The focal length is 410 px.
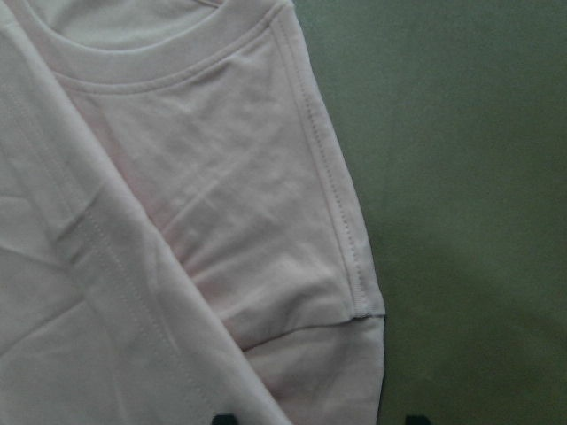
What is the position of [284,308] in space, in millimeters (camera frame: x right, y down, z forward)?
(0, 37, 157)

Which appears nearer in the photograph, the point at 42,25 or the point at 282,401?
the point at 282,401

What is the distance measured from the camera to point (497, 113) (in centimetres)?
15.9

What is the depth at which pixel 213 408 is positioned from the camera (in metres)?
0.15

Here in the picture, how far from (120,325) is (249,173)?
0.08m

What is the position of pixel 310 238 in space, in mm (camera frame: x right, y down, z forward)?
(10, 11, 160)

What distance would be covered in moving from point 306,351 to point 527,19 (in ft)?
0.52

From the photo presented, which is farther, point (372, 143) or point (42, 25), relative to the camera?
point (42, 25)

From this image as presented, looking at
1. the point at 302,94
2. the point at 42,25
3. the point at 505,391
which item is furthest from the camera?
the point at 42,25

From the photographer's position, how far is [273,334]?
157 mm

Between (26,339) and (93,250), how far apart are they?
0.155 feet

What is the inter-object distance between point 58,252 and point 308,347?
11.2 cm

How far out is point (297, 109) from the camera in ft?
0.56

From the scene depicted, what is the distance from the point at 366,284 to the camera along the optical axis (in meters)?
0.15

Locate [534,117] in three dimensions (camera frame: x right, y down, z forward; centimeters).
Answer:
(9.6, -3.6, 15.6)

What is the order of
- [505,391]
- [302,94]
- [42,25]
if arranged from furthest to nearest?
[42,25]
[302,94]
[505,391]

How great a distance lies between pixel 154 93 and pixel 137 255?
0.234 ft

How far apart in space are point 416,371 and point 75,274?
0.461 feet

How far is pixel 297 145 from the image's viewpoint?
0.17m

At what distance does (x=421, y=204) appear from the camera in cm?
15.8

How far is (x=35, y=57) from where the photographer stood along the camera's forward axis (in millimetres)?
186

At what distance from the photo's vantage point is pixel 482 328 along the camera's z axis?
0.486ft

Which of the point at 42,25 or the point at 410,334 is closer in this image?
the point at 410,334
